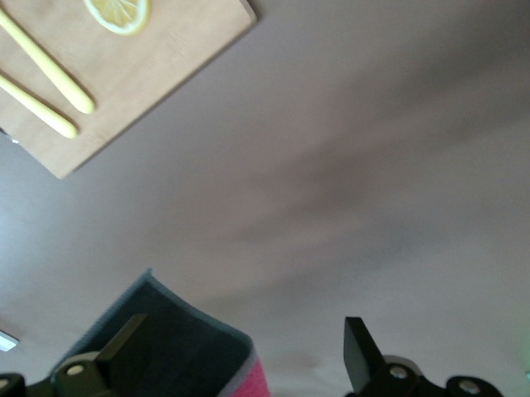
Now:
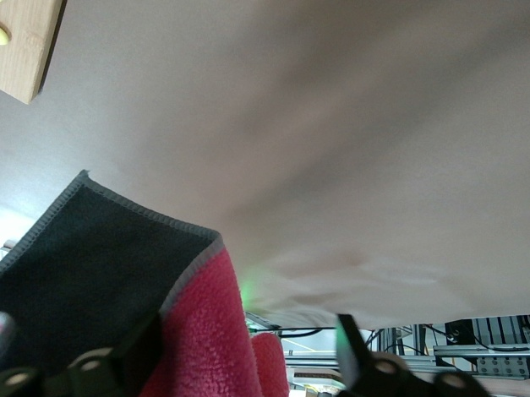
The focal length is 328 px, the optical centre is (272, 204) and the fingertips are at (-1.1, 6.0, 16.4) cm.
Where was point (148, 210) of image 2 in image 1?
[191, 307]
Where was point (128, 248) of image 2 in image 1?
[173, 340]
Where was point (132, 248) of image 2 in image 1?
[176, 340]
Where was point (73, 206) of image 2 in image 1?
[136, 298]
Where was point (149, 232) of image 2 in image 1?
[190, 327]
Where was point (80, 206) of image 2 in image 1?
[141, 298]
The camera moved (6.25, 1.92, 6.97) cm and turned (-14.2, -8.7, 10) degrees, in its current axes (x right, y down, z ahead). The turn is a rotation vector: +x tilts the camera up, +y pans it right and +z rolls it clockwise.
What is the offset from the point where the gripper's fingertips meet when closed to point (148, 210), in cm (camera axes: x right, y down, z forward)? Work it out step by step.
Same point in image 1: (191, 307)
Lens distortion: small
Without the rotation = (191, 307) rotated by (14.2, 8.7, -10) degrees = (256, 229)
Disparity in x = 256 - 148 = 108 px
Pixels from centre = 256 - 272 = -16 px
Depth = (focal length * move right - pixels from centre * move ahead) / disparity = (328 * 6.25 - (-16) * 6.97) / 108 = (2050 - (-111.52)) / 108 = 2161.52 / 108 = 20.0 cm
Right of the camera = (x - centre x) * depth / focal length = (148 - 272) * 20.0 / 328 = -7.6 cm
Down from the camera = (y - centre y) * depth / focal length = (210 - 204) * 20.0 / 328 = 0.4 cm
Offset = (right, down, depth) - fingertips = (-7.6, 0.4, 20.0) - (-1.1, 6.0, 16.4) = (-6.5, -5.6, 3.6) cm
Between the fingers? no
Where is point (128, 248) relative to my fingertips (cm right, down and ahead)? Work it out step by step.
Same point in image 1: (173, 340)
Lens distortion: small
Without the rotation = (173, 340) rotated by (14.2, 8.7, -10) degrees = (246, 259)
Disparity in x = 246 - 128 = 118 px
Pixels from centre = 246 - 272 = -26 px
Depth = (focal length * move right - pixels from centre * move ahead) / disparity = (328 * 6.25 - (-26) * 6.97) / 118 = (2050 - (-181.22)) / 118 = 2231.22 / 118 = 18.9 cm
Right of the camera = (x - centre x) * depth / focal length = (128 - 272) * 18.9 / 328 = -8.3 cm
Down from the camera = (y - centre y) * depth / focal length = (248 - 204) * 18.9 / 328 = 2.5 cm
Offset = (right, down, depth) - fingertips = (-8.3, 2.5, 18.9) - (-1.1, 6.0, 16.4) = (-7.2, -3.5, 2.5) cm
Between the fingers? no
